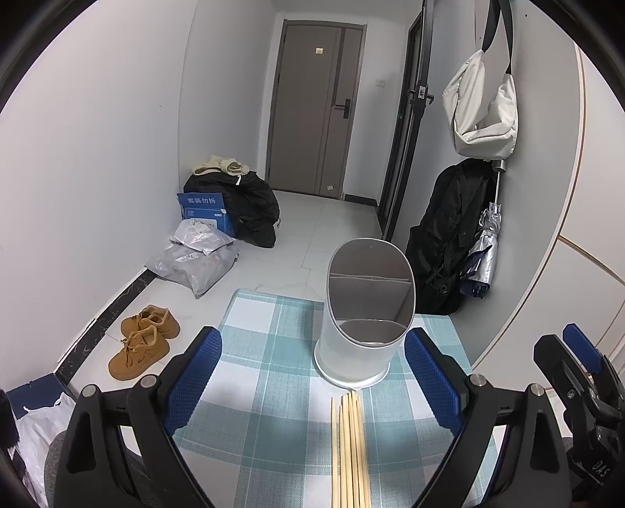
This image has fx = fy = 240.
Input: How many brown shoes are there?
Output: There are two brown shoes.
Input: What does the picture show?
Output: A hallway with a door at the far end, bags and shoes along the sides, and a divided container and wooden sticks on a checked cloth in front of the robot's grippers.
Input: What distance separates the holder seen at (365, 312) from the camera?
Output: 0.308 meters
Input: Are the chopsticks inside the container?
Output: No, they're lying on the cloth.
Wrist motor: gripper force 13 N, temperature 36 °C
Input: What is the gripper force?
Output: The gripper force is 13 N.
